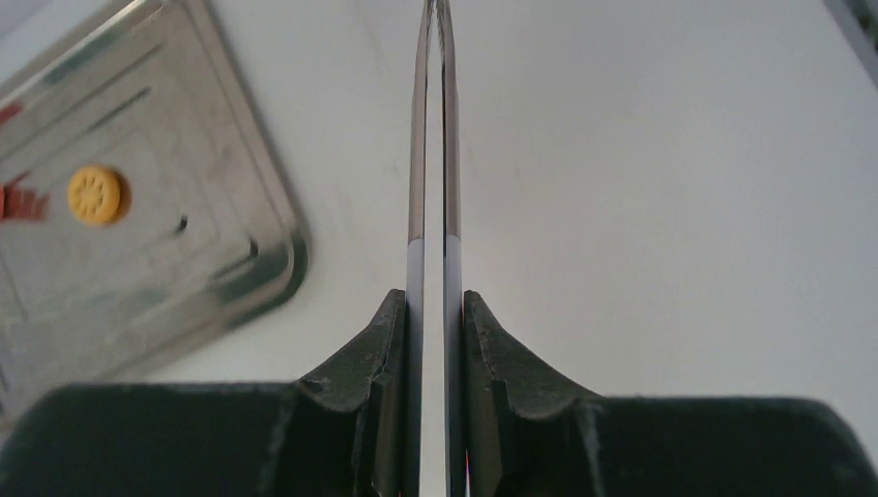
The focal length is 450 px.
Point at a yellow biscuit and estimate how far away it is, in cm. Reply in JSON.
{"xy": [96, 196], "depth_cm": 33.1}
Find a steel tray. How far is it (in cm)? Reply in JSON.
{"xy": [249, 281], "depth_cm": 31.1}
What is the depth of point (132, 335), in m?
0.336
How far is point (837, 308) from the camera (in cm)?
23.1
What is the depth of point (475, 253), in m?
0.275
